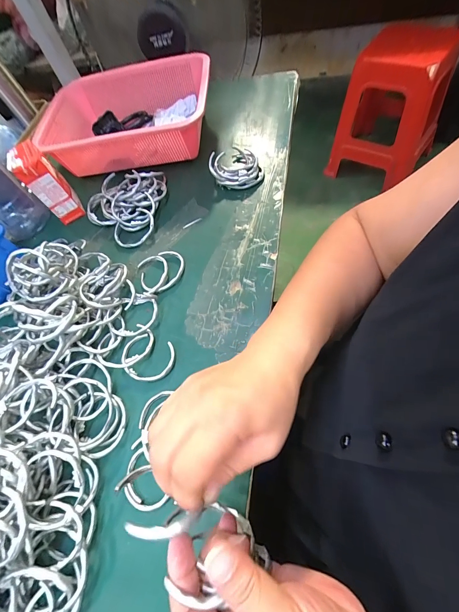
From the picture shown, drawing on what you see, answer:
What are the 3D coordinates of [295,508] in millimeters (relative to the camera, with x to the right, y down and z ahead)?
(80, 246, 348)

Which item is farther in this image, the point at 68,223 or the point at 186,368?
the point at 68,223

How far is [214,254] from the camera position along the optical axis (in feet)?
1.32

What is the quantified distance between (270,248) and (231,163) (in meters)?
0.20

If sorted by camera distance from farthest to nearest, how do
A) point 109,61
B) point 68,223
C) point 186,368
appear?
point 109,61 → point 68,223 → point 186,368

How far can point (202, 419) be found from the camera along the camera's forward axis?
0.17 metres

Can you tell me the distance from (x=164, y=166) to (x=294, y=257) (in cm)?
79.0

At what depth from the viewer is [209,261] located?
397 millimetres

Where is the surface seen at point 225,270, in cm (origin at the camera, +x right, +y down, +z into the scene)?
(-0.6, -4.7, 38.4)

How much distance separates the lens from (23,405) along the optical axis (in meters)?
0.29

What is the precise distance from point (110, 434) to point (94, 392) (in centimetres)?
5.1

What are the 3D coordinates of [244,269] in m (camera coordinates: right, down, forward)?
(0.019, -0.048, 0.378)

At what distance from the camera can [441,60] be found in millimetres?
1009

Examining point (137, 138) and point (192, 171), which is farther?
point (192, 171)

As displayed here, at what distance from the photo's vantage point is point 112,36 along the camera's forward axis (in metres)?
0.59

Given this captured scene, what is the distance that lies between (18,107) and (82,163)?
208mm

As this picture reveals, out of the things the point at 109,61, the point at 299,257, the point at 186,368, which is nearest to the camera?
the point at 186,368

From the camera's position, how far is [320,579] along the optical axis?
18.2 centimetres

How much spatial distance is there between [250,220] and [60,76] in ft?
1.59

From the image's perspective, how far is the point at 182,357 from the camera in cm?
33.6

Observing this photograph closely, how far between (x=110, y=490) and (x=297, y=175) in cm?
136.5

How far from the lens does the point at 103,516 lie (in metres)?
0.28

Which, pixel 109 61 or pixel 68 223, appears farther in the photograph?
pixel 109 61
